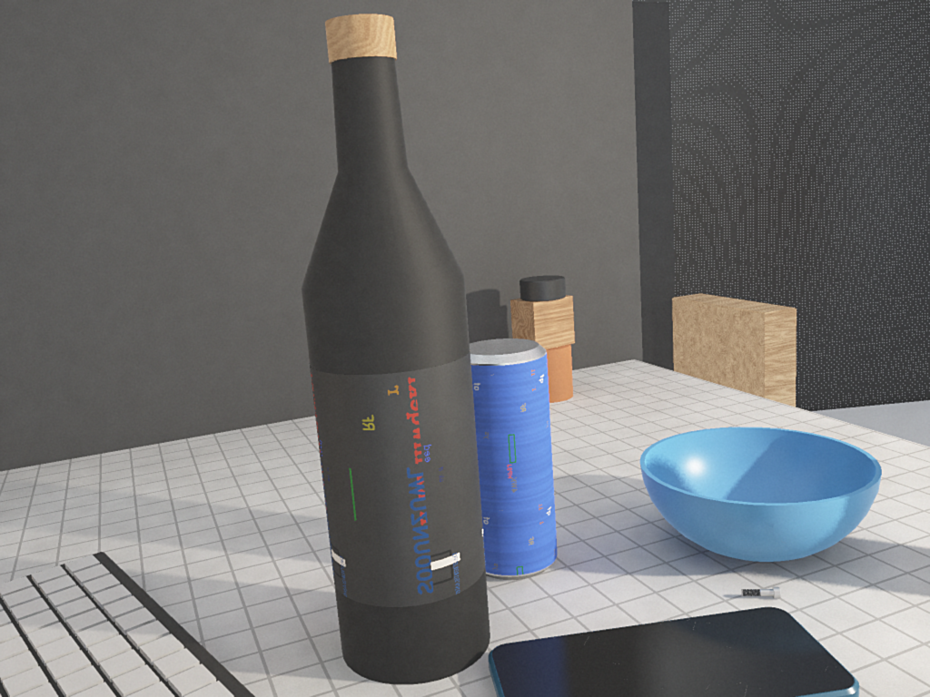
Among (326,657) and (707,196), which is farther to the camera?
(707,196)

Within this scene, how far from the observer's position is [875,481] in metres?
0.458

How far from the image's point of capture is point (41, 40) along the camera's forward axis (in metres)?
0.712

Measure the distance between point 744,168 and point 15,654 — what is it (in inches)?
121.63

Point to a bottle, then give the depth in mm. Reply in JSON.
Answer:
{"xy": [392, 391], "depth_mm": 362}

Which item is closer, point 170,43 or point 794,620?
point 794,620

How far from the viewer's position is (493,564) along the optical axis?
0.480 m

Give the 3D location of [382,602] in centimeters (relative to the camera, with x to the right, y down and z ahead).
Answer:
(-3.8, 11.7, 38.3)

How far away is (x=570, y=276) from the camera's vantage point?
95.3 cm

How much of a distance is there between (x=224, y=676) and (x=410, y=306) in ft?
0.630

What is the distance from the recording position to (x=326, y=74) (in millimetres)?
810

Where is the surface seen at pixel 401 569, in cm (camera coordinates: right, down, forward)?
(-2.9, 10.0, 37.8)

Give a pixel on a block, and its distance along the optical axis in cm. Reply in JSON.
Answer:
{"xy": [544, 321], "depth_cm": 83.1}

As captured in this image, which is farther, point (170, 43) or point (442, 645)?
point (170, 43)

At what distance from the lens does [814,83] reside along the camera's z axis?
10.058 feet

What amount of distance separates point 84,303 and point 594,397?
496mm

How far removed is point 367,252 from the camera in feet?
1.169

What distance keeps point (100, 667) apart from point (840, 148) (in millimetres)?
3277

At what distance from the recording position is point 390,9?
0.824 metres
